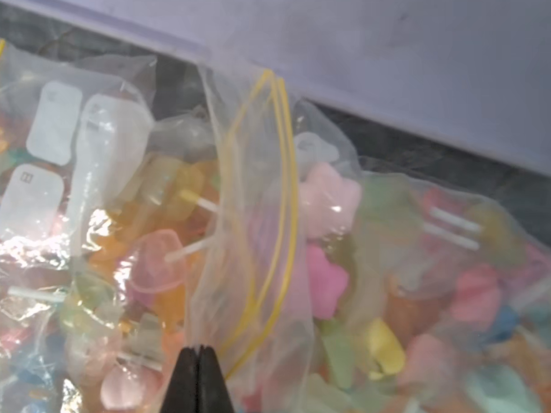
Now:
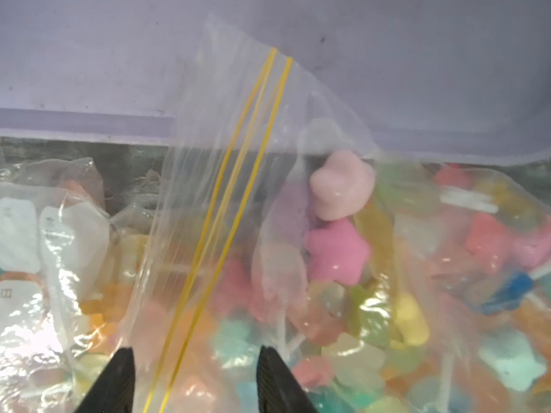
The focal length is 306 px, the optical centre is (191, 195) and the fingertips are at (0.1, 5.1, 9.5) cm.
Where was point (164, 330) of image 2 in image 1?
[176, 264]
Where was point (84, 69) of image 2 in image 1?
out of view
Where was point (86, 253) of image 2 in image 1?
[122, 154]
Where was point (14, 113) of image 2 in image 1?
[83, 10]
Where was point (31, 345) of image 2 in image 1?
[36, 238]
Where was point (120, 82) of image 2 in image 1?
[195, 7]
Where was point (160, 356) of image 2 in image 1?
[163, 292]
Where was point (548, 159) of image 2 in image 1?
out of view
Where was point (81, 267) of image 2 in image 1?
[112, 168]
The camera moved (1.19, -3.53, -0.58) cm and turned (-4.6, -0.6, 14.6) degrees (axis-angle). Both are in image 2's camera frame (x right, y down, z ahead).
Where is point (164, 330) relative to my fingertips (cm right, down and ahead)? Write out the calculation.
Match in image 1: (176, 264)
Lens distortion: small
Without the rotation = (176, 264) rotated by (4.6, 0.6, -14.6) degrees = (194, 240)
Parallax in y = 240 − 330 = -90 px
Pixels from centre = 240 − 195 = 45 px
Depth = (focal length × move down − pixels from centre × move ahead) ÷ parallax = (306 × (-3.53) − 45 × (-0.58)) ÷ (-90) = (-1080.18 − (-26.1)) ÷ (-90) = -1054.08 ÷ (-90) = 11.7 cm
Right of the camera ≈ -1.0 cm
Down from the camera ≈ 4.8 cm
Offset = (right, down, depth) − fingertips = (-1.0, 4.8, 11.7) − (0.1, 5.1, 9.5) = (-1.1, -0.3, 2.2) cm
Between the fingers? no
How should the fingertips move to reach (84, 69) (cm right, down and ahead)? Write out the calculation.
Match in image 1: out of view, so can't triangulate
Estimated depth ≈ 12.1 cm
Right of the camera ≈ -4.2 cm
Down from the camera ≈ -4.7 cm
Offset = (right, down, depth) − fingertips = (-4.2, -4.7, 12.1) − (0.1, 5.1, 9.5) = (-4.3, -9.8, 2.6) cm
Between the fingers? no
